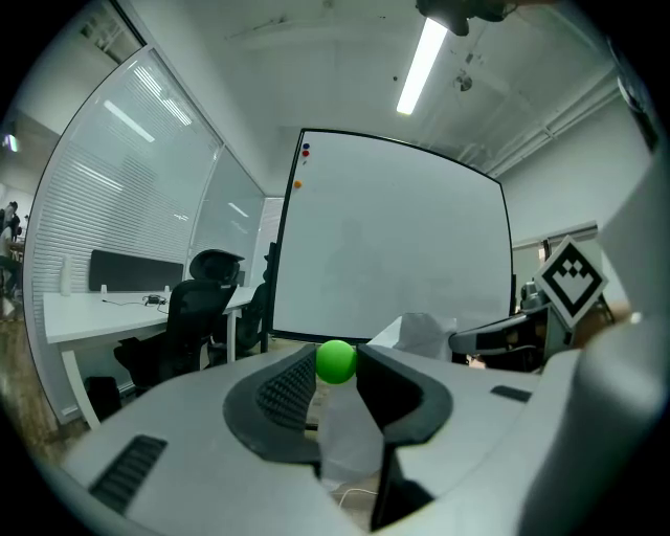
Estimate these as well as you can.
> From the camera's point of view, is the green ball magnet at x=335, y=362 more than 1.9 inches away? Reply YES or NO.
YES.
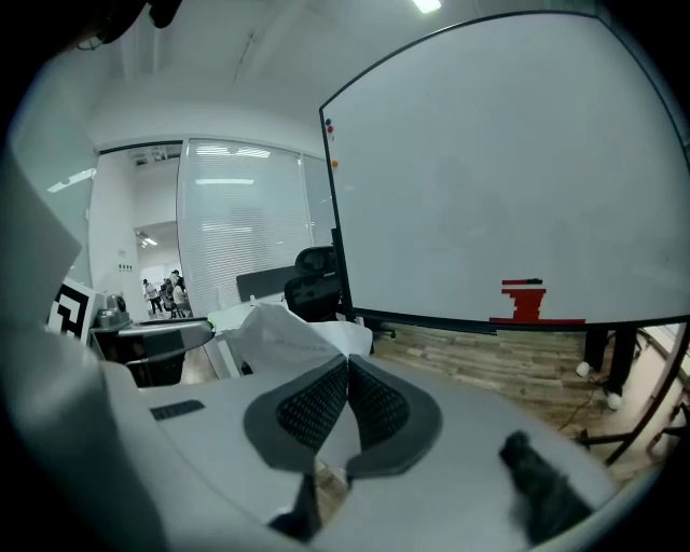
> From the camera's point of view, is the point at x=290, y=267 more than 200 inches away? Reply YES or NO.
NO.
